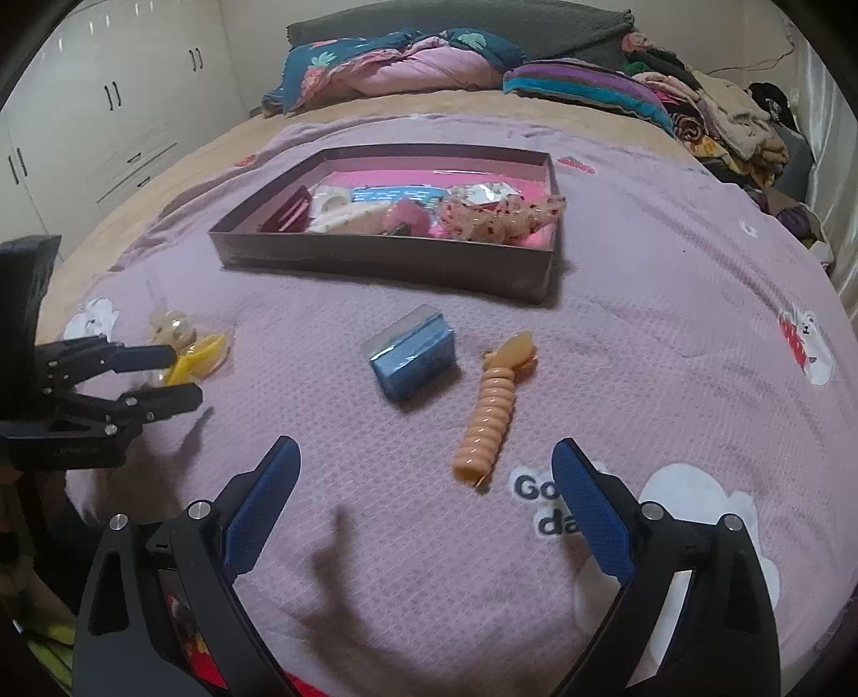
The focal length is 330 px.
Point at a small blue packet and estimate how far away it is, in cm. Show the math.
Location: (415, 349)
Endpoints: (376, 376), (449, 327)
Span in pixels = sqrt((449 - 376)^2 + (376 - 327)^2) = 88 px
Physical span: about 4.3 cm
Distance from the camera = focal length * physical span / span in pixels = 330 * 4.3 / 88 = 16.1 cm
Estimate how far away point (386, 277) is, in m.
0.229
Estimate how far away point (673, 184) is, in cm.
34.0
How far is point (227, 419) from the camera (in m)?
0.170
